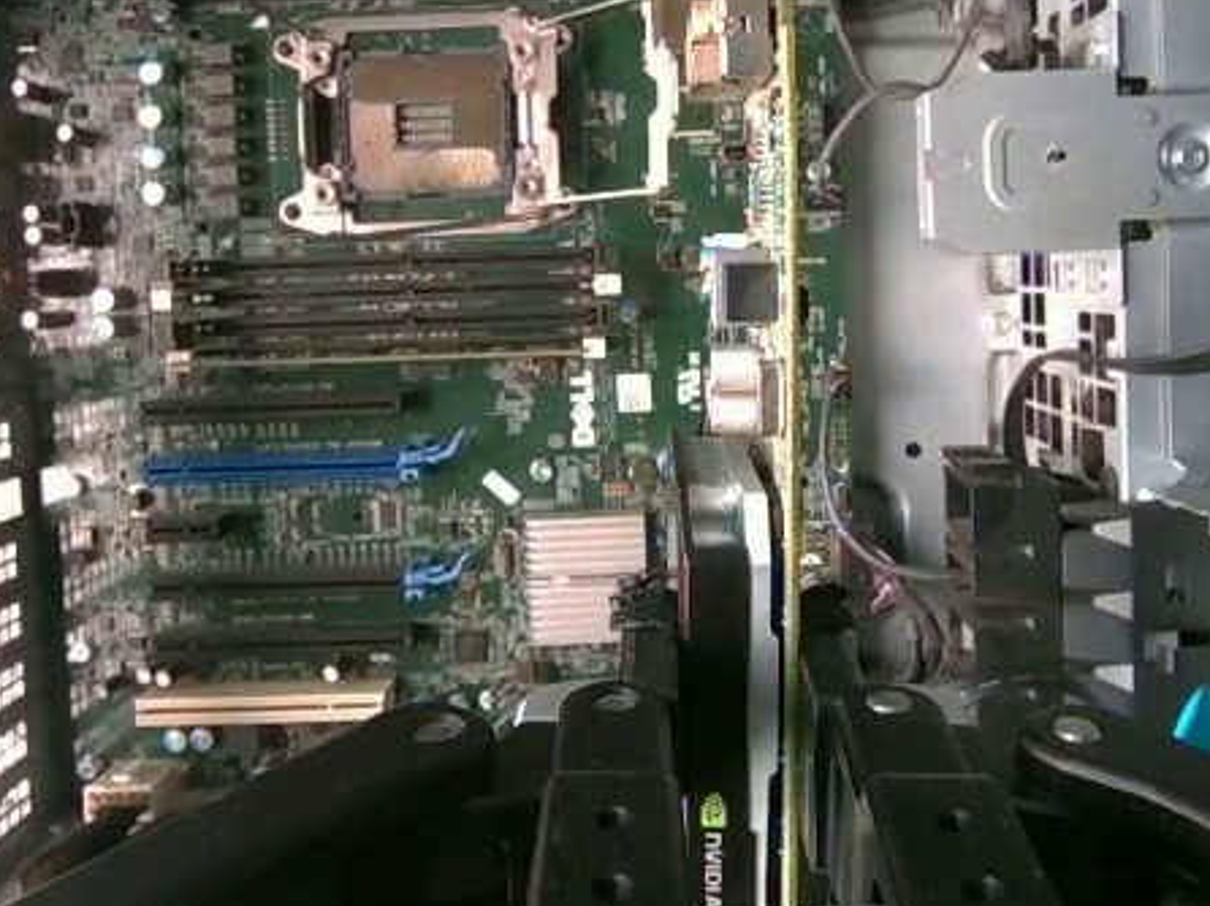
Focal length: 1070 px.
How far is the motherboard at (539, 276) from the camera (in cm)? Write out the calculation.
Real span: about 28.3 cm
Opposite edges: (31, 351), (834, 234)
Span in the image = sqrt((834 - 31)^2 + (351 - 234)^2) = 811 px
Distance = focal length * real span / span in the image = 1070 * 28.3 / 811 = 37.3 cm
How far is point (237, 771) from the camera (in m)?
0.375
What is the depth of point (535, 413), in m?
0.371
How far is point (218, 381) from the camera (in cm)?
37.0
